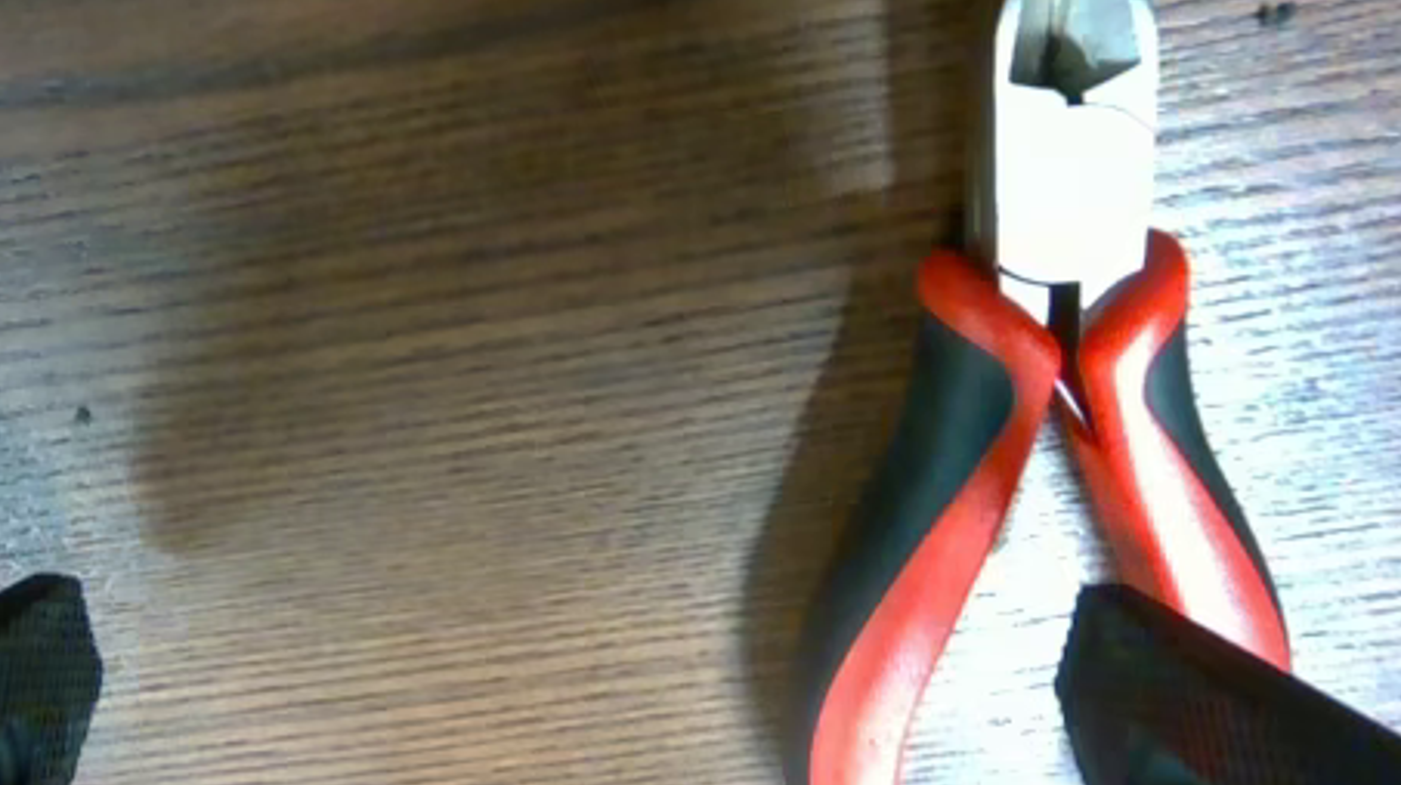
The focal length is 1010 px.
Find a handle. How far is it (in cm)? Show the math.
Position in the image: (988, 350)
Edges: (848, 528), (978, 569)
Apparent span = sqrt((978 - 848)**2 + (569 - 528)**2) = 136 px
Real span ~ 1.2 cm
Distance from the camera = focal length * real span / apparent span = 1010 * 1.2 / 136 = 8.9 cm
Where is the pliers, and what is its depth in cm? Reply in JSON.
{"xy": [1056, 310], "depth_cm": 8.4}
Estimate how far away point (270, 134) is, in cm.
8.7
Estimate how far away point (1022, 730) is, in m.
0.117
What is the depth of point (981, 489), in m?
0.088
